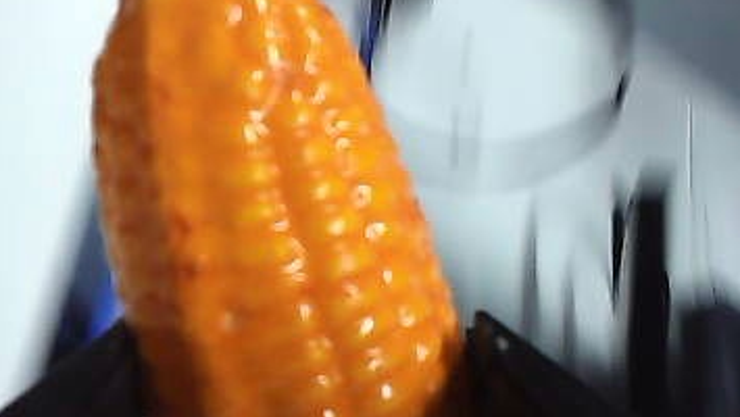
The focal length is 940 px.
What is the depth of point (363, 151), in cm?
11.6
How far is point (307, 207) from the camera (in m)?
0.109
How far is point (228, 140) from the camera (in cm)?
10.8
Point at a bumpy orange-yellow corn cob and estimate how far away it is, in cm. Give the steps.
Pixel: (284, 342)
Opposite edges: (131, 325), (437, 257)
Span in the image = sqrt((437 - 131)^2 + (325 - 257)^2) = 313 px
True span ≈ 3.9 cm
Depth = focal length * true span / span in the image = 940 * 3.9 / 313 = 11.7 cm
